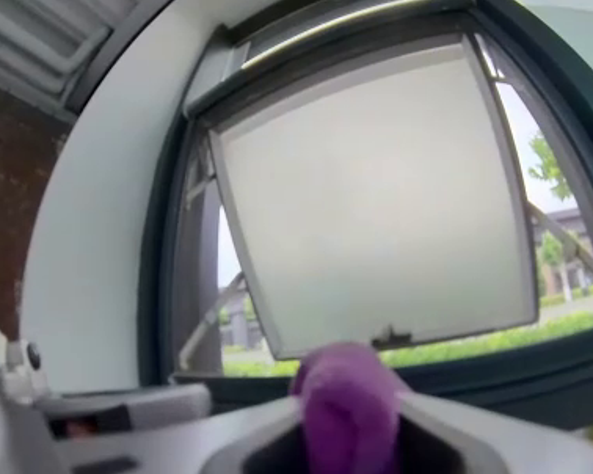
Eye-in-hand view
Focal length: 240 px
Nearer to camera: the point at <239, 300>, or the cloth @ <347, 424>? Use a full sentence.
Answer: Measured from the camera, the closer of the point at <239, 300> and the cloth @ <347, 424> is the cloth @ <347, 424>.
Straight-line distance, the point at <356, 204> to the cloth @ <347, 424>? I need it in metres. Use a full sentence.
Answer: The distance from the point at <356, 204> to the cloth @ <347, 424> is 0.548 m.
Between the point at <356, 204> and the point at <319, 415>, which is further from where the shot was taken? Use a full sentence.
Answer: Of the point at <319, 415> and the point at <356, 204>, the more remote from the camera is the point at <356, 204>.
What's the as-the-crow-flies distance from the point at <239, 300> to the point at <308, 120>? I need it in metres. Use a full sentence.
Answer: The 3D distance between the point at <239, 300> and the point at <308, 120> comes to 0.552 m.
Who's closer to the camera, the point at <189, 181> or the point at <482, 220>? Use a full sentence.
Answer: Of the two, the point at <189, 181> and the point at <482, 220>, the one nearest the camera is the point at <482, 220>.
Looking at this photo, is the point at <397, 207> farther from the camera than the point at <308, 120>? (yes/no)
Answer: no
